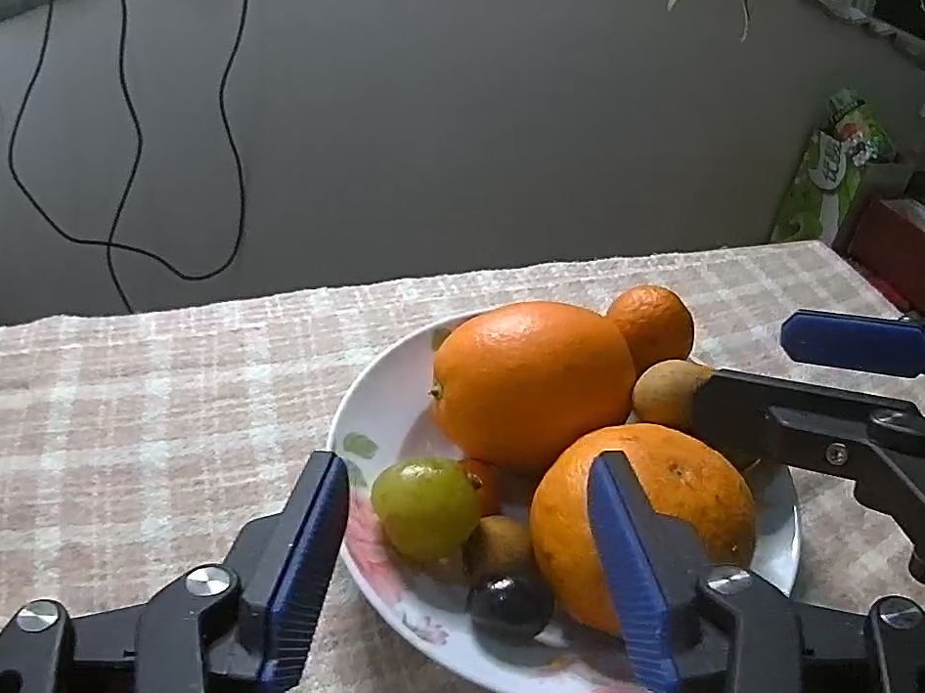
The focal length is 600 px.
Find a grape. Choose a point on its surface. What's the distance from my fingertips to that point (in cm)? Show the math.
Where the fingertips would meet: at (468, 467), depth ≈ 13.1 cm
Grape: at (426, 505), depth ≈ 17.5 cm
Forward = object depth − fingertip depth = 17.5 − 13.1 = 4.4 cm
Right of the fingertips ≈ -1.3 cm
Down from the fingertips ≈ 2.4 cm
Straight-line distance = √(forward² + right² + down²) = √(4.4² + (-1.3)² + 2.4²) = 5.2 cm
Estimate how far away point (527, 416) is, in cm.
20.2
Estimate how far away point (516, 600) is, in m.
0.160
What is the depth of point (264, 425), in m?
0.243
